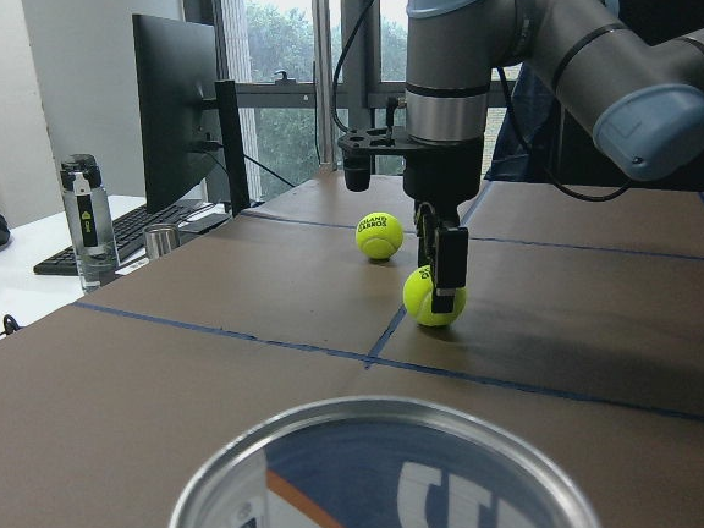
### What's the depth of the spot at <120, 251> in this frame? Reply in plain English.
Roughly 114.2 centimeters from the viewpoint.

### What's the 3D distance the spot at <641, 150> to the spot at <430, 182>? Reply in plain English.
Straight line: 17.2 centimeters.

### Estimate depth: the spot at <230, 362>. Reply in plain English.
56.6 centimeters.

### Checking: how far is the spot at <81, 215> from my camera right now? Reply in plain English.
Close to 92.4 centimeters.

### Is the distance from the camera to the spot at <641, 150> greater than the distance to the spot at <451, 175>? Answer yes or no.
No

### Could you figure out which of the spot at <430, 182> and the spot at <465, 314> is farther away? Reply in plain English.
The spot at <465, 314>, by depth.

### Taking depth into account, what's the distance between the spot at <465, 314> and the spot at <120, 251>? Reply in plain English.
It's about 77.8 centimeters.

